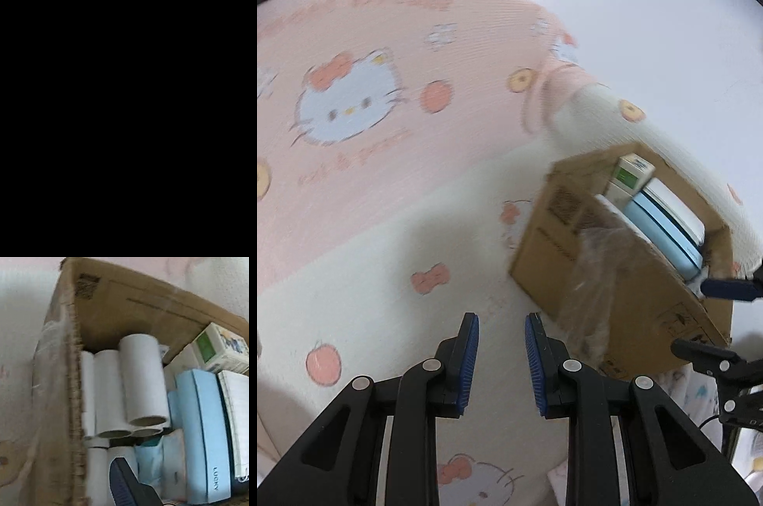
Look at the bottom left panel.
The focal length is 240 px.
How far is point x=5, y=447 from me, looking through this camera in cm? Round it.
27
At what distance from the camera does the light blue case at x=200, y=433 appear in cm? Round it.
27
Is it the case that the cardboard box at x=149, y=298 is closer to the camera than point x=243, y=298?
Yes
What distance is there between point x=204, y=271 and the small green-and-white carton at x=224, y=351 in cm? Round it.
22
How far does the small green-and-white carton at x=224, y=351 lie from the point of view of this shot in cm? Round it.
29
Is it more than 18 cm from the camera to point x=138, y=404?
Yes
